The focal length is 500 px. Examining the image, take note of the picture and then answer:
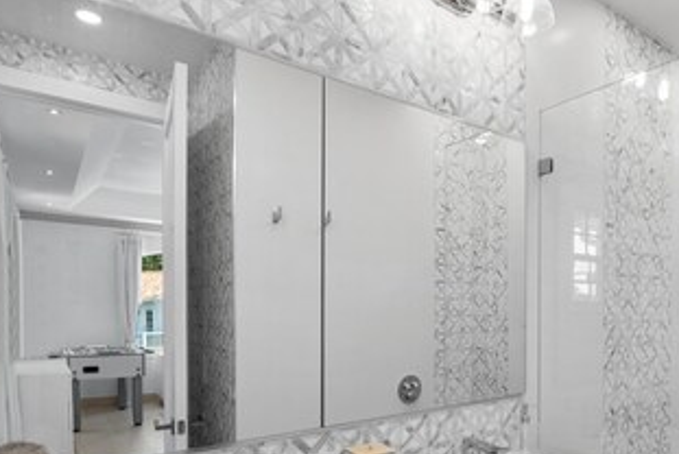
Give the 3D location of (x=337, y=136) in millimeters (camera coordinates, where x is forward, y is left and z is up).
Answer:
(1454, -20, 238)

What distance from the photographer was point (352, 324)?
141cm

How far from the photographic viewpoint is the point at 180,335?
47.7 inches

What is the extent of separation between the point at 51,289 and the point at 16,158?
0.85ft

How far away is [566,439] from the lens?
1.66 m

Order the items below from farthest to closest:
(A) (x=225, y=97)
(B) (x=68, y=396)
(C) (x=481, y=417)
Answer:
(C) (x=481, y=417) → (A) (x=225, y=97) → (B) (x=68, y=396)

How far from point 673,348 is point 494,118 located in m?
1.18

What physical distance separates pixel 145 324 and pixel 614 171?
5.52 ft

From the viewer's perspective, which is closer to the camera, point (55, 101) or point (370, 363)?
point (55, 101)

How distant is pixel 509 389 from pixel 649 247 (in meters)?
0.81

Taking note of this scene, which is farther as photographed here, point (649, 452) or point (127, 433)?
point (649, 452)

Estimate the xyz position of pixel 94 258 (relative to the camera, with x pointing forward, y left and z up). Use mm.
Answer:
(1186, 480, -81)

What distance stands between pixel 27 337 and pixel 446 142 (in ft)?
3.87

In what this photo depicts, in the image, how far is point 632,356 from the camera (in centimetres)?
174

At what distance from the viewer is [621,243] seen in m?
1.78

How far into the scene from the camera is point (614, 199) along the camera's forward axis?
1.81m

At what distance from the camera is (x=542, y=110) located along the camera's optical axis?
185 centimetres

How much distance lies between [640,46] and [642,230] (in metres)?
1.03

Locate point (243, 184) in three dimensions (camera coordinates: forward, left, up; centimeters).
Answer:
(131, 20, 9)

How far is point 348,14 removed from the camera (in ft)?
4.98

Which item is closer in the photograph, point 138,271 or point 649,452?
point 138,271

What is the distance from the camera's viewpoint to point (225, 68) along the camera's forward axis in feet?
4.32

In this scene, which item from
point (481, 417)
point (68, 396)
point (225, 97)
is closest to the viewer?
point (68, 396)
